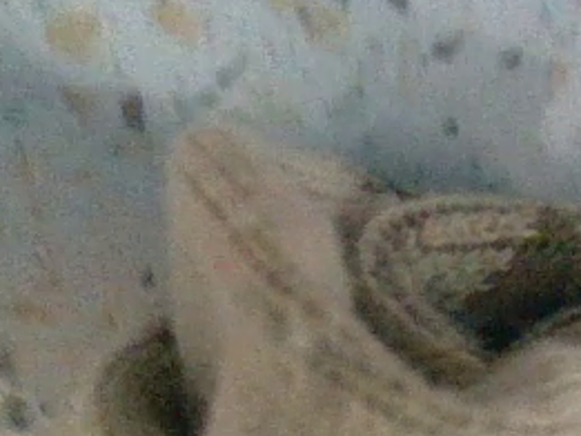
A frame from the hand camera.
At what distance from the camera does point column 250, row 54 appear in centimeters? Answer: 7
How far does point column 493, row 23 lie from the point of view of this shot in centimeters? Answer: 7
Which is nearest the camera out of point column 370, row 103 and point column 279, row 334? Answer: point column 279, row 334
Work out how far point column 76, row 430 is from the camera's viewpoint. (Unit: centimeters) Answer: 9
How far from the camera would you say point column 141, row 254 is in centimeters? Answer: 8
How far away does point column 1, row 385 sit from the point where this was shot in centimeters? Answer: 8
